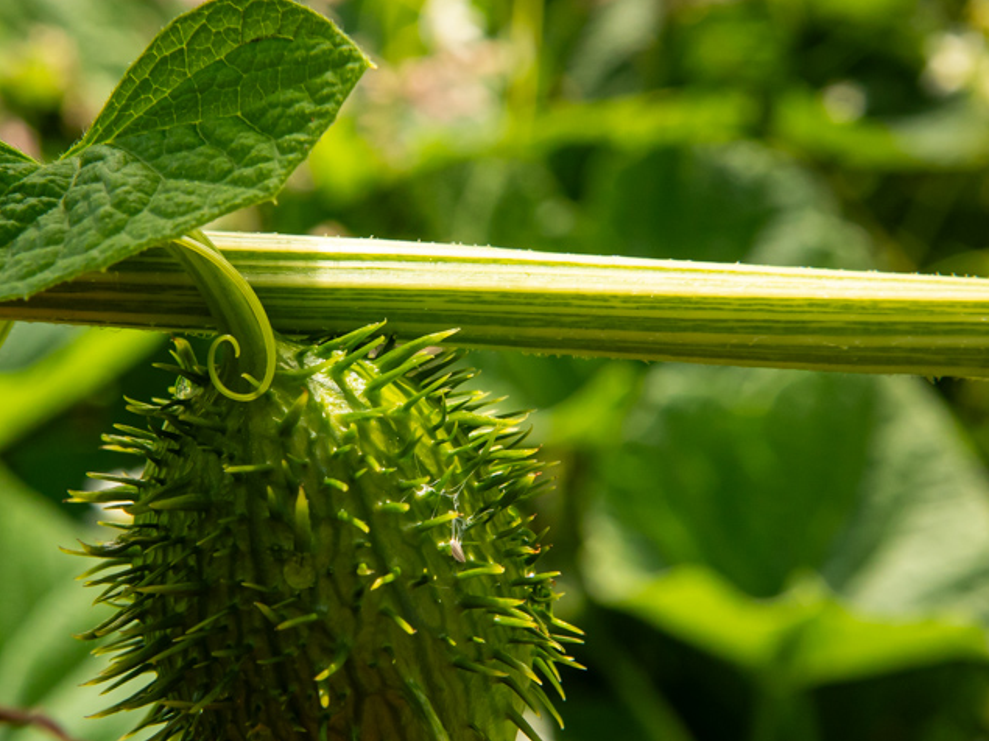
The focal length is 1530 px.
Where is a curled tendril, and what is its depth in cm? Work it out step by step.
Pixel: (229, 315)
Opposite edges: (195, 232), (262, 394)
Span in pixels = sqrt((262 - 195)^2 + (394 - 232)^2) = 175 px
Actual span: about 1.5 cm
Depth = focal length * actual span / span in pixels = 1530 * 1.5 / 175 = 13.1 cm
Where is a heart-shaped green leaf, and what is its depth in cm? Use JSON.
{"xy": [126, 158], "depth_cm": 12.4}
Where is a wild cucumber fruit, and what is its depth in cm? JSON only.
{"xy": [335, 597], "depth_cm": 14.2}
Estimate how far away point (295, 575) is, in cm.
14.2
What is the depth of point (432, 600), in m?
0.145
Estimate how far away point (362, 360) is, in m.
0.148
